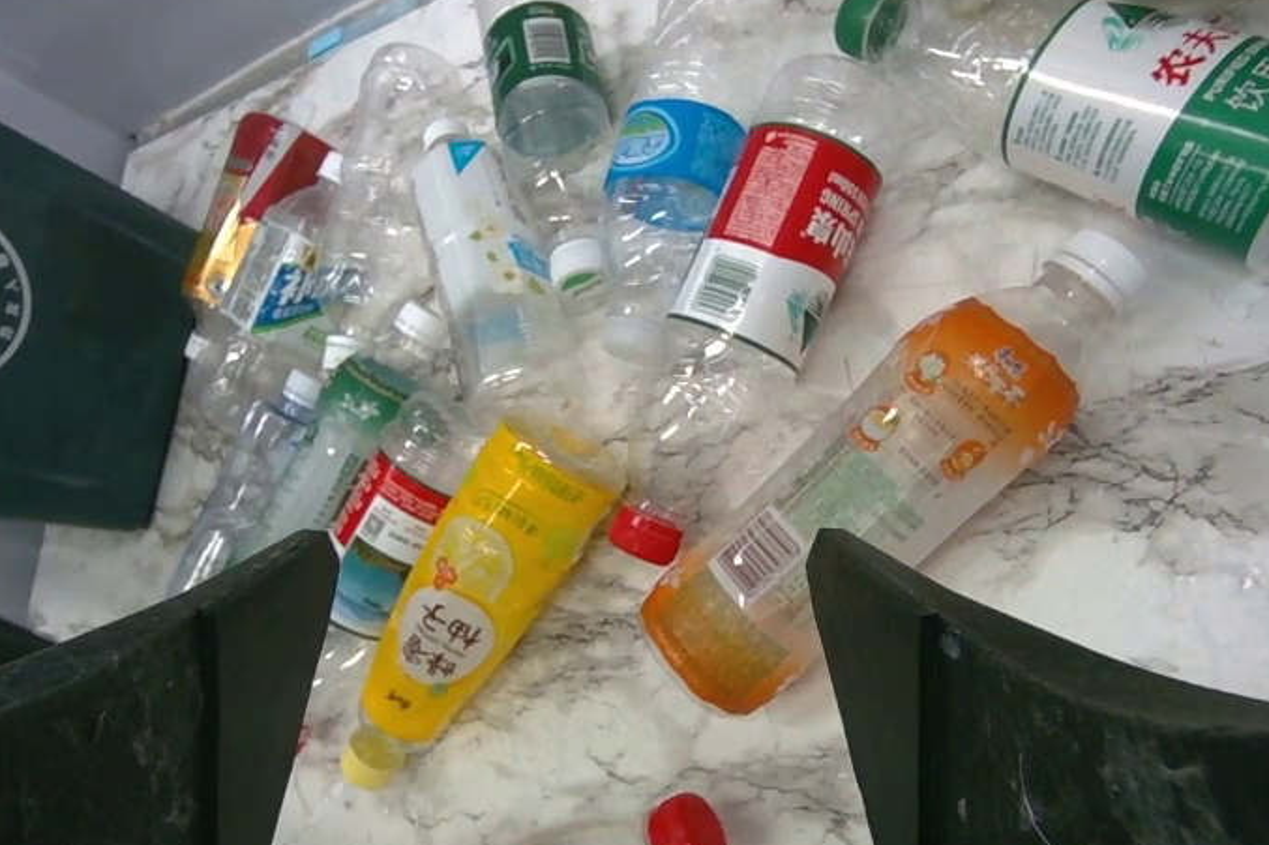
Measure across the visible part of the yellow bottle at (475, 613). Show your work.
True size ≈ 6.0 cm
Edge pixels: (410, 572), (516, 639)
Size in the image = √((516 − 410)² + (639 − 572)²) = 125 px
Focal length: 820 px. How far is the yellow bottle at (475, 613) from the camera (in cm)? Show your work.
Distance from the camera = focal length × true size ÷ size in the image = 820 × 6.0 ÷ 125 = 39.4 cm
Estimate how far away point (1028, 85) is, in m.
0.285
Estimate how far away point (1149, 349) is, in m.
0.300
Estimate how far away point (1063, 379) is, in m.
0.271
